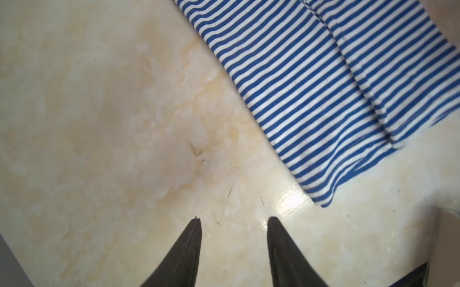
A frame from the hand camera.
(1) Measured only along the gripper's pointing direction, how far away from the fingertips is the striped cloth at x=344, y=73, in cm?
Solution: 12.1cm
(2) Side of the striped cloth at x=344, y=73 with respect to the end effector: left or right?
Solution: right
